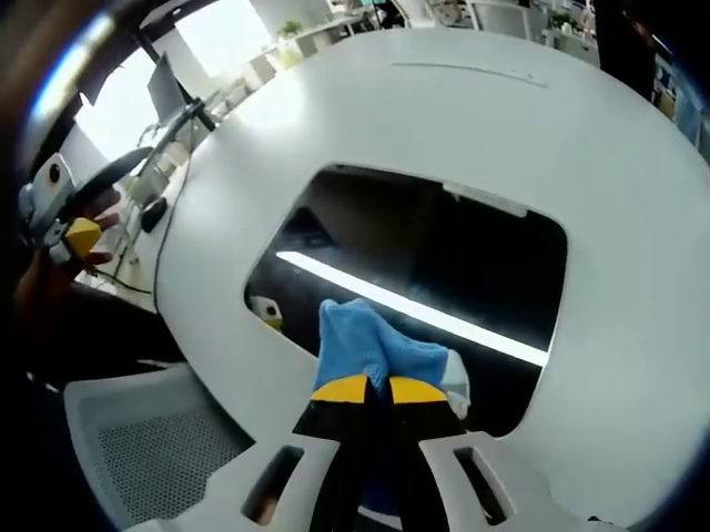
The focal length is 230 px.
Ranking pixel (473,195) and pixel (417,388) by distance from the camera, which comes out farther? pixel (473,195)
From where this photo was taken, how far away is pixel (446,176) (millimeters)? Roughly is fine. approx. 181 mm
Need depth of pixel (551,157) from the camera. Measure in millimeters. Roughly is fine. approx. 161 mm
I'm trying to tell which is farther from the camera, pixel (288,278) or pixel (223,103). pixel (223,103)
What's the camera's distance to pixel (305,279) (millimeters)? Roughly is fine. approx. 173 mm
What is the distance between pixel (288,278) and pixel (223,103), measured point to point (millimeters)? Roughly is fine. approx. 5029 mm
